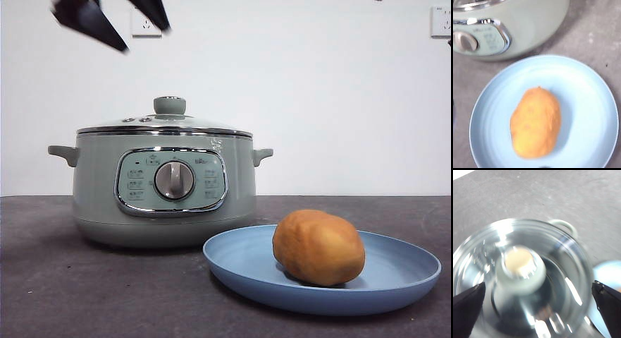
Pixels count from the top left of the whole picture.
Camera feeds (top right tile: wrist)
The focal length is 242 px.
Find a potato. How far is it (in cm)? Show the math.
Position in the image: (535, 121)
Edges: (535, 87), (535, 158)
Size in the image = 158 - 87 = 71 px
True size: about 9.0 cm
Depth = focal length * true size / size in the image = 242 * 9.0 / 71 = 30.7 cm
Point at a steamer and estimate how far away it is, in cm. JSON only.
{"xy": [527, 11], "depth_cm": 34.3}
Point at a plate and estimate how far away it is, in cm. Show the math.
Position in the image: (591, 103)
Edges: (469, 121), (618, 121)
Size in the image = 618 - 469 = 149 px
True size: about 20.3 cm
Depth = focal length * true size / size in the image = 242 * 20.3 / 149 = 33.0 cm
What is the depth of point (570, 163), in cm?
8.3
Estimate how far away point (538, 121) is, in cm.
29.4
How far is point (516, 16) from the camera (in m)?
0.338
